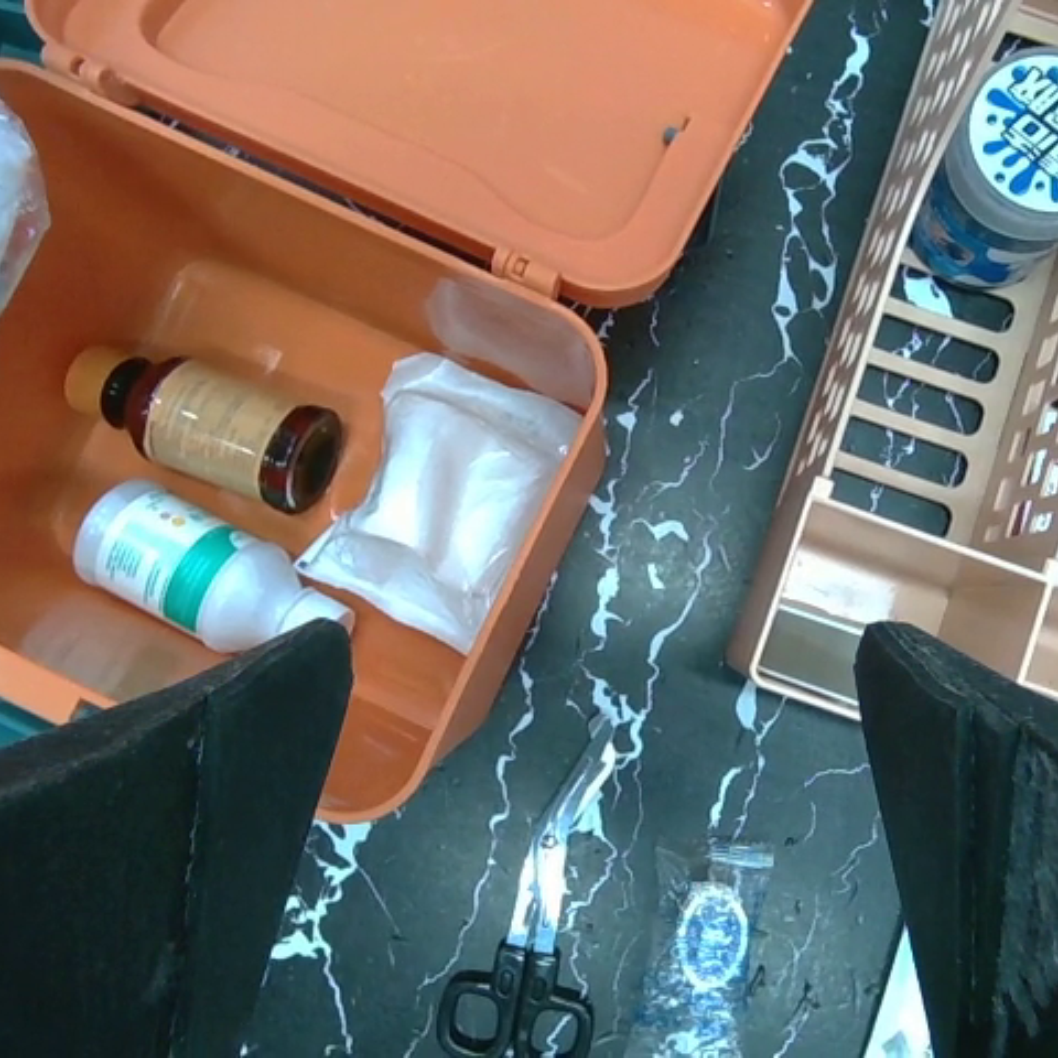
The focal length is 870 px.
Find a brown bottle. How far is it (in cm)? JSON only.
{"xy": [203, 424], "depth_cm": 32.1}
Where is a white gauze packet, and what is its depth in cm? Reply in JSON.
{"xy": [474, 446], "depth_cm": 34.5}
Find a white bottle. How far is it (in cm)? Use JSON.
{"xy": [223, 585], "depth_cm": 31.5}
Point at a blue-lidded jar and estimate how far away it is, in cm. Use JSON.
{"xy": [1041, 153], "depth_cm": 30.4}
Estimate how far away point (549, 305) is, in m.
0.244
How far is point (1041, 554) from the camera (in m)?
0.289
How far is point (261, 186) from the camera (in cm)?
25.5
